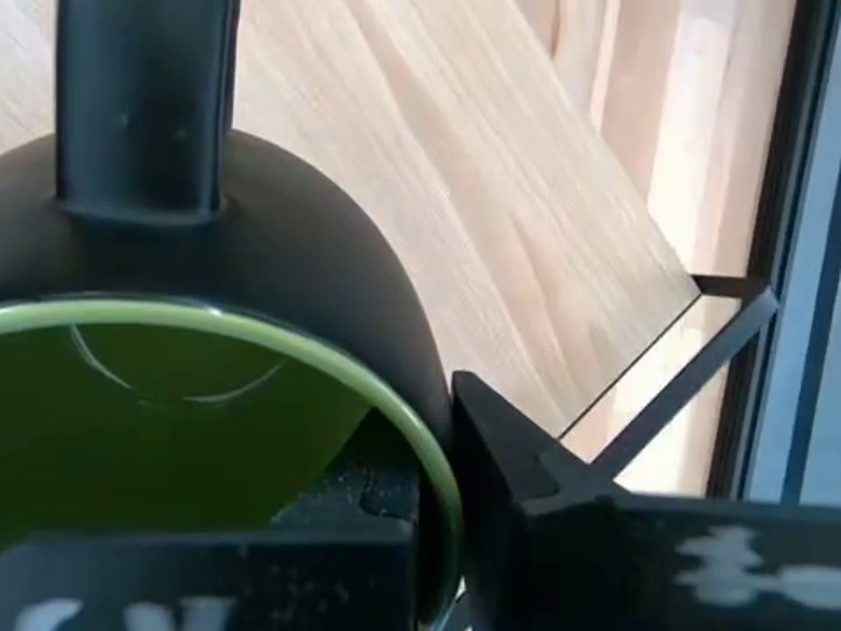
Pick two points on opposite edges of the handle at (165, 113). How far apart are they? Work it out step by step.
Real span: about 2.1 cm
Endpoints: (56, 113), (232, 113)
Apparent span = 232 - 56 = 176 px
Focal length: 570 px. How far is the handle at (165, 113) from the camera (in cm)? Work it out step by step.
Distance from the camera = focal length * real span / apparent span = 570 * 2.1 / 176 = 6.8 cm
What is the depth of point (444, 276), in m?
0.212
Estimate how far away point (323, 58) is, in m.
0.192
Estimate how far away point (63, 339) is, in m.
0.128
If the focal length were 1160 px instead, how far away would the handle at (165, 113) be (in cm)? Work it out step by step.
Distance from the camera = focal length * real span / apparent span = 1160 * 2.1 / 176 = 13.8 cm
